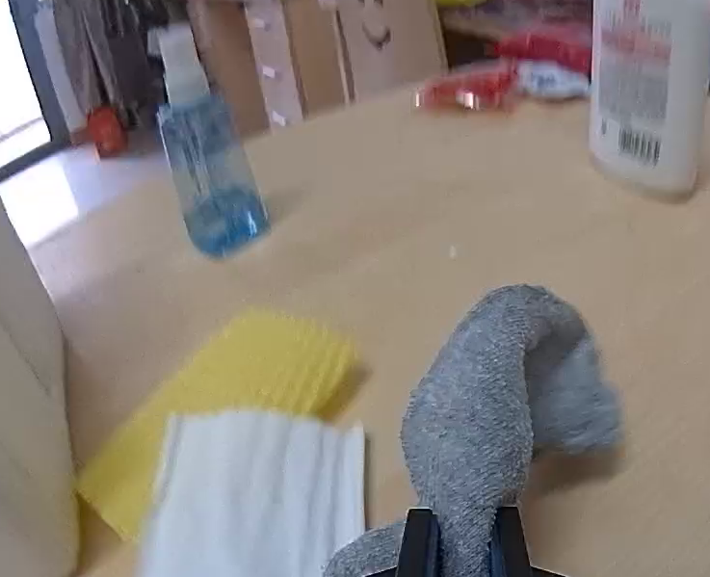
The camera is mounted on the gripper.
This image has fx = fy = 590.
please estimate depth for the blue spray bottle near x=211, y=175
Measure in millimeters.

about 316 mm

Next, the distance between the lotion bottle near x=651, y=89 and the blue spray bottle near x=211, y=175. Measure in millimeters.

about 242 mm

The white tissue near x=254, y=522: less than 400 mm from camera?

yes

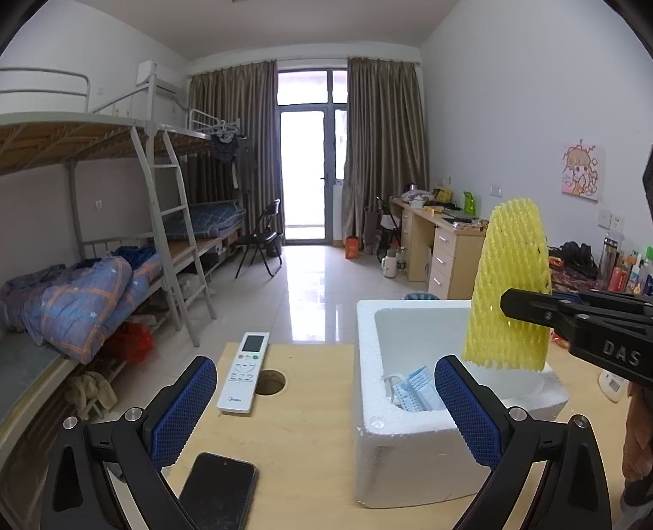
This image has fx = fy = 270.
please estimate depth for the white foam box near x=413, y=449
Measure in millimeters.

about 134 mm

Next, the distance between the spot at x=248, y=256 and the wooden bench near x=305, y=415. Measure in millimeters.

about 3157 mm

The wooden bench near x=305, y=415: less than 170 mm from camera?

no

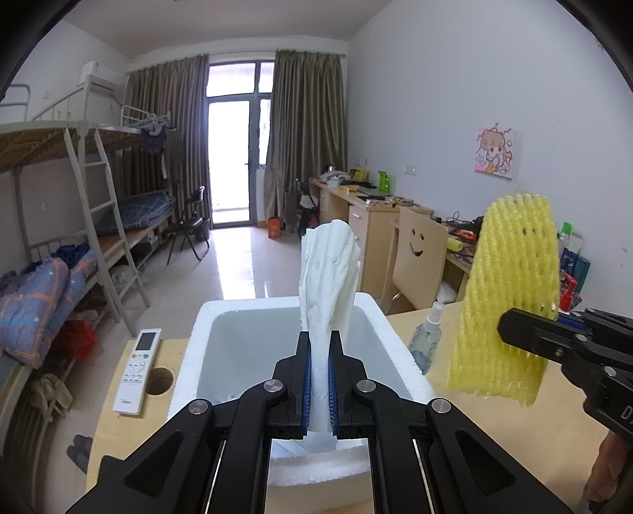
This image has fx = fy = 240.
please estimate depth for the white remote near x=136, y=369
Measure in millimeters.

about 285 mm

Next, the distance between the spot at x=173, y=253 and the spot at x=186, y=127. Measure in millimeters.

about 1771 mm

The white foam wrap near x=328, y=276: less than 210 mm from camera?

yes

